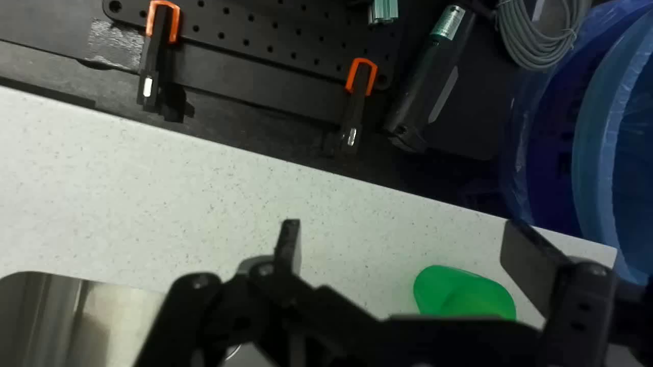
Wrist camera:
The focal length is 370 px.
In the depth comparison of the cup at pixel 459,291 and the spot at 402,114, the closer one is the cup at pixel 459,291.
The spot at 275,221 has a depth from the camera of 37.2 cm.
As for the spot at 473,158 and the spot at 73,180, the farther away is the spot at 473,158.
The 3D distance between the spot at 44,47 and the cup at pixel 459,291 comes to 45.6 cm.
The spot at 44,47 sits 37.1 cm from the camera.
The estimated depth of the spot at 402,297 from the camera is 40.3 cm.
